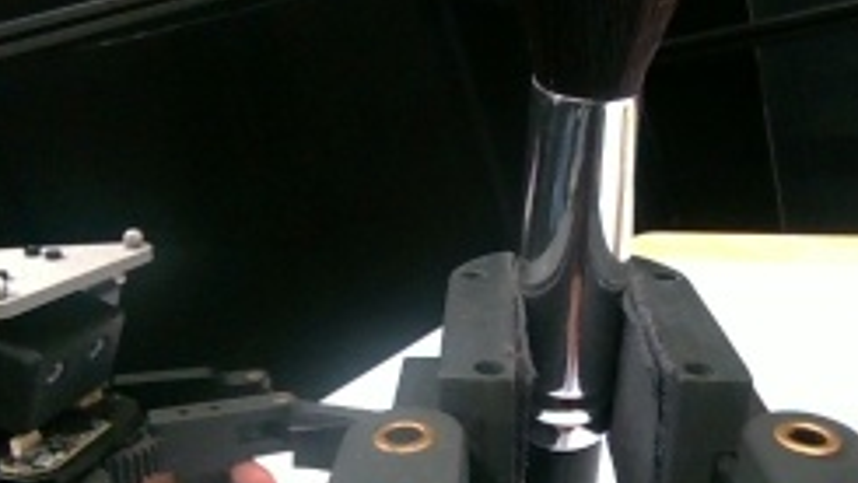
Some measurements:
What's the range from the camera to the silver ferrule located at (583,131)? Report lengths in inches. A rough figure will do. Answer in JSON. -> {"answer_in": 3}
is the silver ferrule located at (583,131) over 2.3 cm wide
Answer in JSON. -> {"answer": false}
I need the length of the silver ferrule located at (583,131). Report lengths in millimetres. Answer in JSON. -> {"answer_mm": 43}
